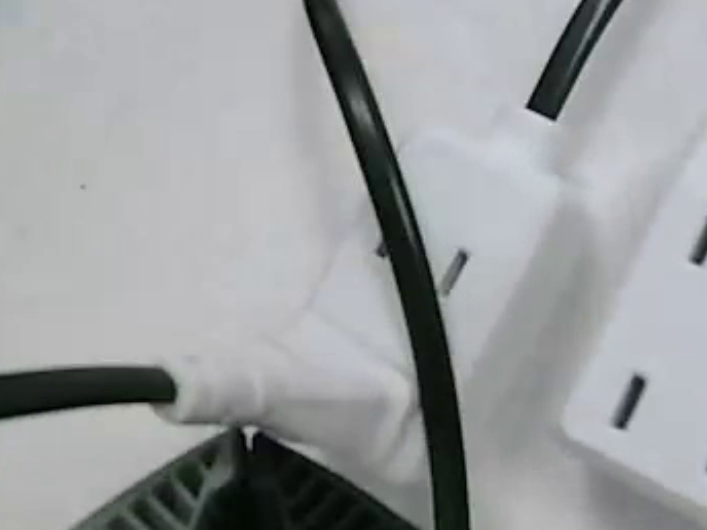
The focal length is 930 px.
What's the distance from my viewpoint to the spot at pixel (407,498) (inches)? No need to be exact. 6 inches
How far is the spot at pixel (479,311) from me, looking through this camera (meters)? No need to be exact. 0.15 meters
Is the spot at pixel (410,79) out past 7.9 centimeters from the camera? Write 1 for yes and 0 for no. 1
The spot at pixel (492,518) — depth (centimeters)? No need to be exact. 16 centimeters
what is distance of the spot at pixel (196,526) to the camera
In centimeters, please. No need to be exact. 11 centimeters
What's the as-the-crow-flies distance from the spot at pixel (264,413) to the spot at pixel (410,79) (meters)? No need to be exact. 0.08 meters
